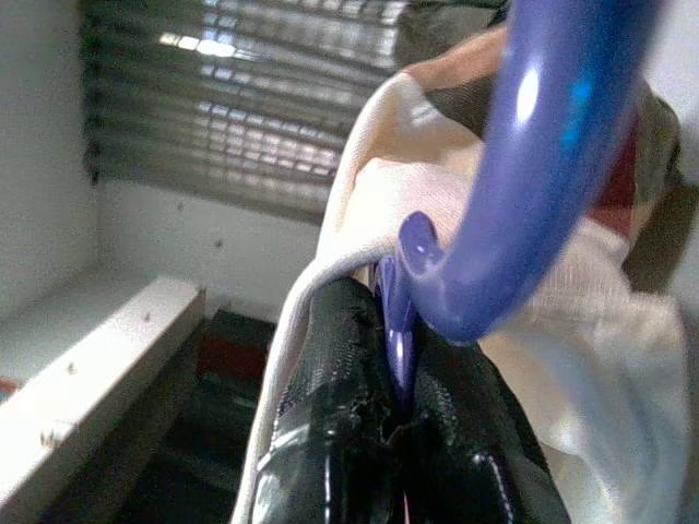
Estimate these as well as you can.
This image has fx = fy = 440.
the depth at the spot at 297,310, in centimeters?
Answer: 8.8
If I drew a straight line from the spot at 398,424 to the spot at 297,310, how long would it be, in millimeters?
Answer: 33
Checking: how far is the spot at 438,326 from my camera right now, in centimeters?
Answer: 6.3
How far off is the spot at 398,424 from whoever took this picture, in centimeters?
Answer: 6.3
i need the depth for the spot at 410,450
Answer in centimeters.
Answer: 6.2
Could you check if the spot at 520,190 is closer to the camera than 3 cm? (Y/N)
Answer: N
